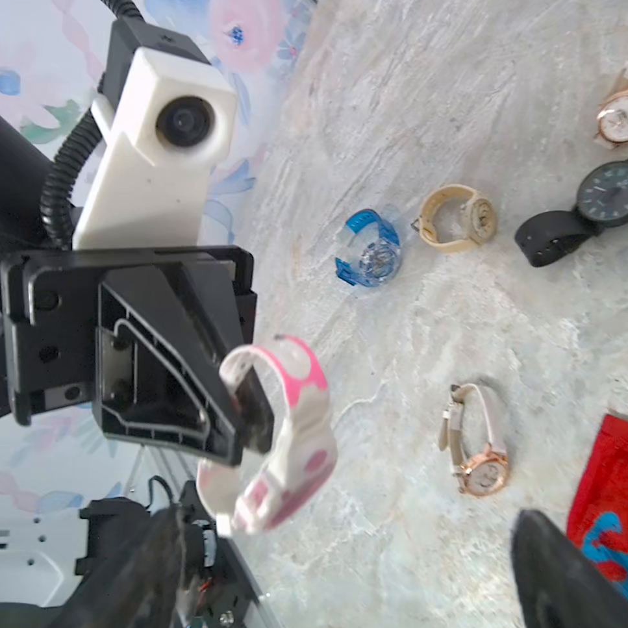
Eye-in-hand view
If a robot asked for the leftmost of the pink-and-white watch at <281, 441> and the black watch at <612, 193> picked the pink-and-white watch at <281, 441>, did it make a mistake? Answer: no
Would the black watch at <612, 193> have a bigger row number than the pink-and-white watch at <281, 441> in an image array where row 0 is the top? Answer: no
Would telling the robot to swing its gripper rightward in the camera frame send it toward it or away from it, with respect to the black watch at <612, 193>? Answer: toward it
